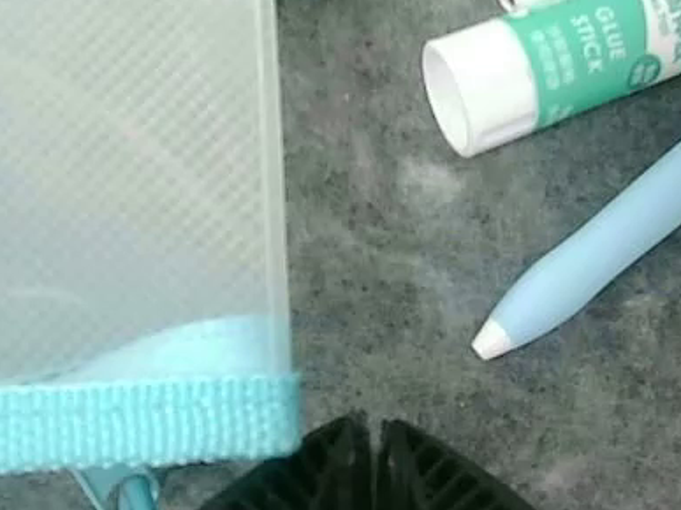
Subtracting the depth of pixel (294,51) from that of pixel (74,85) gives -0.036 m.
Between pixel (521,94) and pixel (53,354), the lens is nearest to pixel (53,354).
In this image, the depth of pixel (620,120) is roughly 0.147 m.
